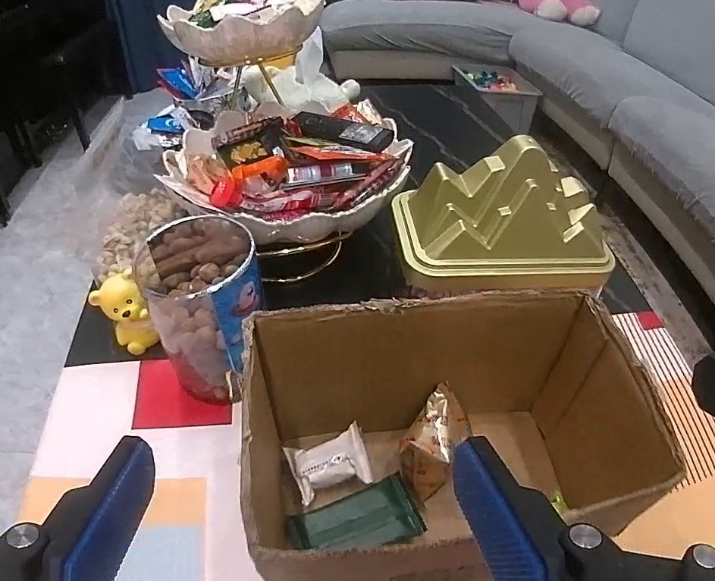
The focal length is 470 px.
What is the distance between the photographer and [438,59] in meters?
1.70

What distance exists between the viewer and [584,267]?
390 millimetres

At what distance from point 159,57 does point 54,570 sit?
2.67 m

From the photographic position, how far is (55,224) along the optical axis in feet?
4.36

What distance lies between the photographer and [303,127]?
1.823 ft

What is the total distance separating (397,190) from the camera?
46.7 centimetres

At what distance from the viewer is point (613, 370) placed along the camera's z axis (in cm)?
27.2

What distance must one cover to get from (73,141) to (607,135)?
2.19 meters

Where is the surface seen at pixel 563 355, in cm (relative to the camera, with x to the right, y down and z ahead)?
(15.9, 4.7, 33.0)

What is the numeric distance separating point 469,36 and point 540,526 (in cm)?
192.6

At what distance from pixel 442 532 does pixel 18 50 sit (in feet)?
6.02

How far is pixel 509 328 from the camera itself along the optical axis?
305 millimetres

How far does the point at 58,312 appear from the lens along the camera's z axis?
1035 mm

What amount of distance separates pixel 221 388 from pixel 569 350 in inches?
11.25

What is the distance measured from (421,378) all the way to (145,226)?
1.106 ft

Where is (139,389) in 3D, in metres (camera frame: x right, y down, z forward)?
(-0.208, 0.094, 0.405)

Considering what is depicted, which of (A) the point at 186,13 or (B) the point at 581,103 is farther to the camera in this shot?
(B) the point at 581,103

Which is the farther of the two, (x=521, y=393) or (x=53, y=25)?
(x=53, y=25)

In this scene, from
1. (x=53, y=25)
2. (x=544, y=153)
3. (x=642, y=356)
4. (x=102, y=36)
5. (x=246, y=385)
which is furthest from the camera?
(x=102, y=36)

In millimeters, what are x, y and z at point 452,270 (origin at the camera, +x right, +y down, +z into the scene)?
(78, -17, 379)

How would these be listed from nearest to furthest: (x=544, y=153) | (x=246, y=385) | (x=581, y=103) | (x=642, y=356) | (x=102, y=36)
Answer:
(x=246, y=385) → (x=544, y=153) → (x=642, y=356) → (x=581, y=103) → (x=102, y=36)

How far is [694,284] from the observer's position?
3.666 ft

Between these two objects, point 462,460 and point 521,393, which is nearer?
point 462,460
